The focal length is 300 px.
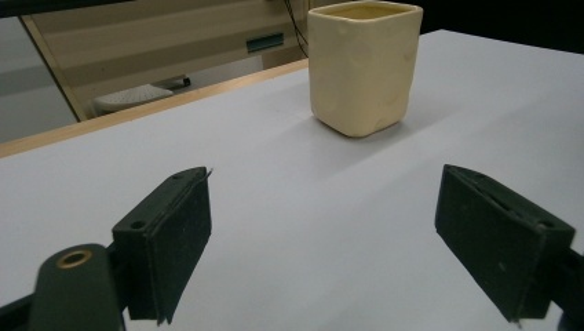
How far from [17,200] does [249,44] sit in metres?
1.374

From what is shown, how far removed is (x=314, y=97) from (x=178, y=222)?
250 mm

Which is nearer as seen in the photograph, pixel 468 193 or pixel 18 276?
pixel 468 193

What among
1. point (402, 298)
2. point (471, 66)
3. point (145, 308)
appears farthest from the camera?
point (471, 66)

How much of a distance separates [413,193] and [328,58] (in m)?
0.136

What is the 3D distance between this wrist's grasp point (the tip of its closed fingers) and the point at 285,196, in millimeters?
127

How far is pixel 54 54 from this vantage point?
1089mm

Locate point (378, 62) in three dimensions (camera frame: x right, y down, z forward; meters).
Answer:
(0.071, -0.086, 0.248)

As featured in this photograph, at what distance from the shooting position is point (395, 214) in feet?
0.707

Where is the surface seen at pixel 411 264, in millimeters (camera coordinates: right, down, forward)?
(72, 60, 182)

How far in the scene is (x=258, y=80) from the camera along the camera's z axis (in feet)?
1.623

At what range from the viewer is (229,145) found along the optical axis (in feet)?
1.005

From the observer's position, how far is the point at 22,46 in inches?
40.18

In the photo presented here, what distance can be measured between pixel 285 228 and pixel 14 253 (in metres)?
0.192

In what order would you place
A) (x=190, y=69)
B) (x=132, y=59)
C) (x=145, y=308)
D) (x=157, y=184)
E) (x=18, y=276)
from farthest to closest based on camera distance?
(x=190, y=69)
(x=132, y=59)
(x=157, y=184)
(x=18, y=276)
(x=145, y=308)

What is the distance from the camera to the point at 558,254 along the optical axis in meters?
0.063

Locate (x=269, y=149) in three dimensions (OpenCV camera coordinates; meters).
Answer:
(-0.023, -0.016, 0.295)

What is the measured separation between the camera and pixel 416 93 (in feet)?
1.233

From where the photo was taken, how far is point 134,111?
1.441 feet

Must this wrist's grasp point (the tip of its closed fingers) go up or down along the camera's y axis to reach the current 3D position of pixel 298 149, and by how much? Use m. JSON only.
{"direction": "up", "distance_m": 0.023}

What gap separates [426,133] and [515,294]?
252 mm

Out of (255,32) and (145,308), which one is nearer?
(145,308)

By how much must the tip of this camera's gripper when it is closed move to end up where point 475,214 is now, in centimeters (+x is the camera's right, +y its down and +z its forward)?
(4.1, 0.6, -3.2)

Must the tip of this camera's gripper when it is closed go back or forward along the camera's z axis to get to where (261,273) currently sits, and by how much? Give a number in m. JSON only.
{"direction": "forward", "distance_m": 0.070}

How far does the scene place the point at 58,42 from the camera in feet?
3.541

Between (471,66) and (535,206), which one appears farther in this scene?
(471,66)

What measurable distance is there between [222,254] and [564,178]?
0.266 m
